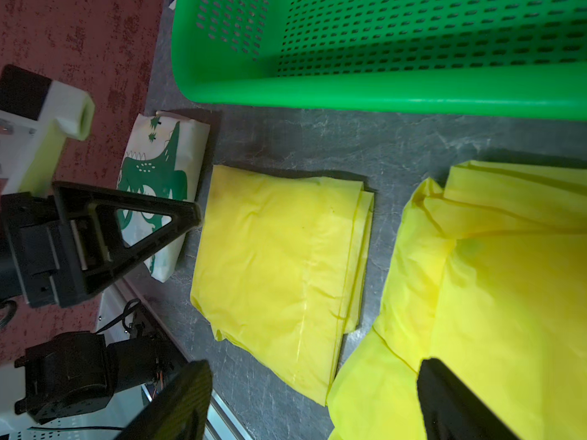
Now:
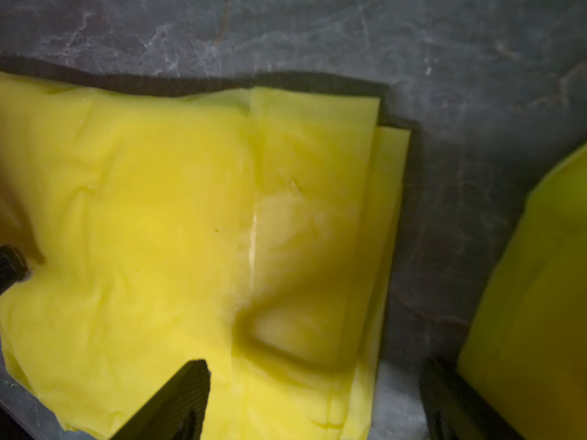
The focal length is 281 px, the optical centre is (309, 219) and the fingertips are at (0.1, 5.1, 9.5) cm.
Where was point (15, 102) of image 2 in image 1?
[233, 178]
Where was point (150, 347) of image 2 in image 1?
[266, 284]
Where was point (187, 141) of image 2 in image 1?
[296, 194]
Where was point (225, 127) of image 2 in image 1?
[310, 189]
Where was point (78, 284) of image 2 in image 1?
[240, 256]
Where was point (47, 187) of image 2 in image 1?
[238, 212]
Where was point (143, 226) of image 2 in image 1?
[274, 227]
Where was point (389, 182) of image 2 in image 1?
[364, 211]
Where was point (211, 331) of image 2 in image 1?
[295, 273]
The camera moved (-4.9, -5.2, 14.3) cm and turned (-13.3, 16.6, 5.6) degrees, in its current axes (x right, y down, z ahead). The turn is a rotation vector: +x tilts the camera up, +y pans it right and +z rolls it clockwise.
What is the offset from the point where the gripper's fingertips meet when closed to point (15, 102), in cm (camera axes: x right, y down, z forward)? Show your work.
Same point in image 1: (233, 178)
Lens distortion: small
Without the rotation = (233, 178) rotated by (13.3, -16.6, -5.6) degrees = (118, 110)
Parallax in x = 118 - 15 = 103 px
Pixels from centre = 118 - 309 = -191 px
Depth = (focal length * move right - pixels from centre * move ahead) / parallax = (281 * (-4.9) - (-191) * 14.3) / 103 = (-1376.9 - (-2731.3)) / 103 = 1354.4 / 103 = 13.1 cm
Right of the camera: about -13.8 cm
Down from the camera: about -5.1 cm
Offset = (right, down, depth) - fingertips = (-13.8, -5.1, 13.1) - (0.1, 5.1, 9.5) = (-13.9, -10.2, 3.6) cm
Between the fingers? no
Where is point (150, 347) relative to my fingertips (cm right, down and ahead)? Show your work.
Same point in image 1: (266, 284)
Lens distortion: small
Without the rotation = (266, 284) rotated by (13.3, -16.6, -5.6) degrees = (183, 228)
Parallax in y = 228 - 347 = -119 px
Pixels from centre = 228 - 219 = 9 px
Depth = (focal length * move down - pixels from centre * move ahead) / parallax = (281 * (-5.2) - 9 * 14.3) / (-119) = (-1461.2 - 128.7) / (-119) = -1589.9 / (-119) = 13.4 cm
Right of the camera: about -7.6 cm
Down from the camera: about 5.7 cm
Offset = (right, down, depth) - fingertips = (-7.6, 5.7, 13.4) - (0.1, 5.1, 9.5) = (-7.7, 0.6, 3.9) cm
Between the fingers? no
